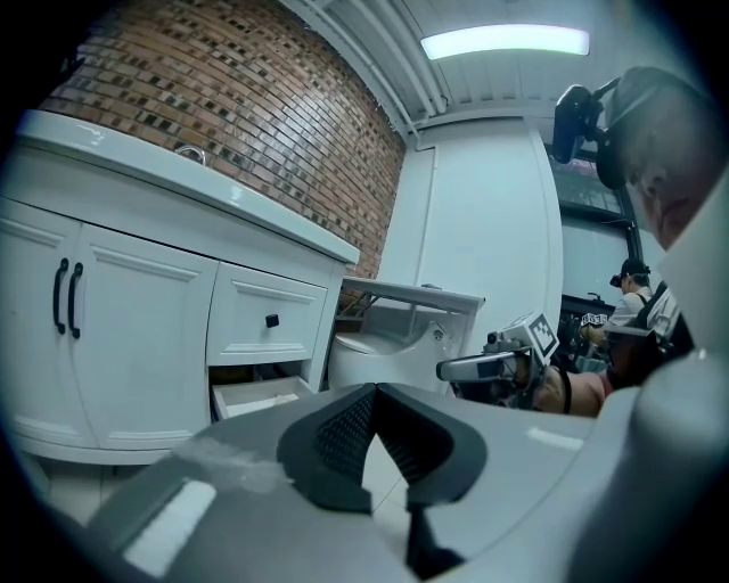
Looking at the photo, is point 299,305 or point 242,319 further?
point 299,305

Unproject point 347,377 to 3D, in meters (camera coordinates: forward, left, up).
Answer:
(0.765, 0.093, -0.400)

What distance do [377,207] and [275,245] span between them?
1.17 m

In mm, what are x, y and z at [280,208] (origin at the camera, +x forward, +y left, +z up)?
(324, 186, 182)

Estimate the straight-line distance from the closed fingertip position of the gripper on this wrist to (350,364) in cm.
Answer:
72.3

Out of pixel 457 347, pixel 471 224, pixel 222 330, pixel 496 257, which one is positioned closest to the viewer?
pixel 222 330

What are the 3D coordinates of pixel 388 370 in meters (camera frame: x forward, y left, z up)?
(0.715, -0.094, -0.340)

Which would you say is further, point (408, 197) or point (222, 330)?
point (408, 197)

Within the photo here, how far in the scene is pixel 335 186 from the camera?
0.98m

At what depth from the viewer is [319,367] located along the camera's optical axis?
20.95 inches

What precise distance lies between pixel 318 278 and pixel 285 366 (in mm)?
357

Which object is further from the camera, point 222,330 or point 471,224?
point 471,224

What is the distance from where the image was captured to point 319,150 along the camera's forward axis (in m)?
0.84

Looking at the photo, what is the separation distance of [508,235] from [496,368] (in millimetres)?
1226

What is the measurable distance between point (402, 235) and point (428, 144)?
1.12 metres

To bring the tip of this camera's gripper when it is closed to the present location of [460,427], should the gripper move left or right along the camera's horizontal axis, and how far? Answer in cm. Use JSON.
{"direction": "right", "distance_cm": 2.7}

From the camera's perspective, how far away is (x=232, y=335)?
315 millimetres

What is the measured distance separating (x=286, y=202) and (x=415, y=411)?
97.8cm

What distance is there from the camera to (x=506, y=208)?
984 mm

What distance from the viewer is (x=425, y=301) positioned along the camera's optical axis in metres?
0.70

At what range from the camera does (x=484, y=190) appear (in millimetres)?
1081

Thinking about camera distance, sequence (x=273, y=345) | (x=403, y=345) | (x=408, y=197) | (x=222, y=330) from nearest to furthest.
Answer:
1. (x=222, y=330)
2. (x=273, y=345)
3. (x=403, y=345)
4. (x=408, y=197)

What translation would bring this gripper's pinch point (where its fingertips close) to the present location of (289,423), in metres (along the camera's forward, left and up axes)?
(-0.052, 0.040, 0.000)

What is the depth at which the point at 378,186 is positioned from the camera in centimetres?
129.9

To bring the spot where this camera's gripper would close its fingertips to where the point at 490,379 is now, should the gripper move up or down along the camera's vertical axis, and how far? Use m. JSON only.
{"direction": "down", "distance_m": 0.063}

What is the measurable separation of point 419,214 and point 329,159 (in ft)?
2.72

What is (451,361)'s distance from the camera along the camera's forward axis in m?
0.21
